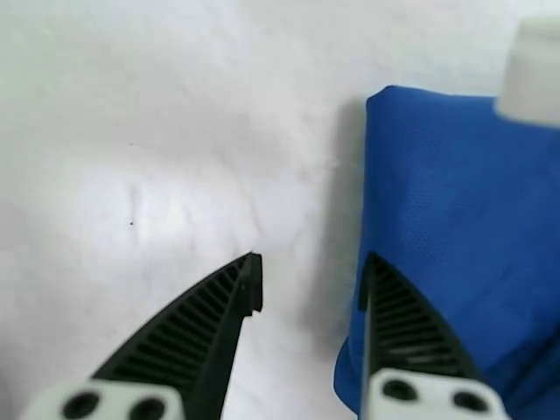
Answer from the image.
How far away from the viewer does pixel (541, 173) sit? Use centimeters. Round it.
15 centimeters from the camera.
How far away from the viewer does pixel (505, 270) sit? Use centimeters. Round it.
15 centimeters.
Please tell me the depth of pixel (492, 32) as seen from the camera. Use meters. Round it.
Looks like 0.15 meters.
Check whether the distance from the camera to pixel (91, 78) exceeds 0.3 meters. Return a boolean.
False
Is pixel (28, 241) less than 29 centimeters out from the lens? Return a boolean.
True
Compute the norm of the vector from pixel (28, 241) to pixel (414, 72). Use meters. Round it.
That's roughly 0.17 meters.
